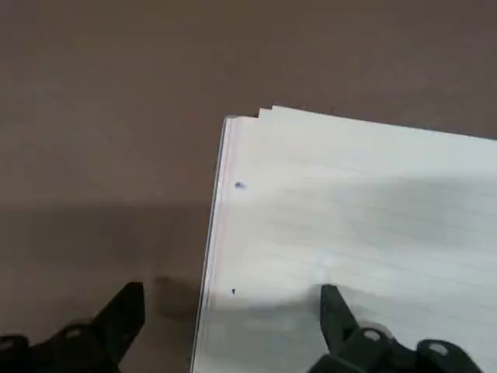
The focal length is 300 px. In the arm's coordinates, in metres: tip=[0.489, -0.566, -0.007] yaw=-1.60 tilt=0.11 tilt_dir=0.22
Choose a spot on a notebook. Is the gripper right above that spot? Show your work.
Notebook: pixel (380, 211)
Going straight down, the gripper lands at: (233, 288)
Offset right in the picture ~ 0.071 m
Offset up in the picture ~ 0.040 m
Picture right, in the arm's axes = (cos(yaw), sin(yaw)) = (cos(-1.60), sin(-1.60)) = (-0.029, -1.000)
Picture up, in the arm's axes = (-sin(yaw), cos(yaw)) = (1.000, -0.029)
Move = offset right * picture right + offset up * picture up = 0.071 * (-0.029, -1.000) + 0.040 * (1.000, -0.029) = (0.038, -0.072) m
Target = tip + move = (0.489, -0.566) + (0.038, -0.072) = (0.527, -0.638) m
Length of the move = sqrt(0.038**2 + (-0.072)**2) = 0.081 m
Lined up (within 0.02 m)? 0.081 >= 0.02, so no
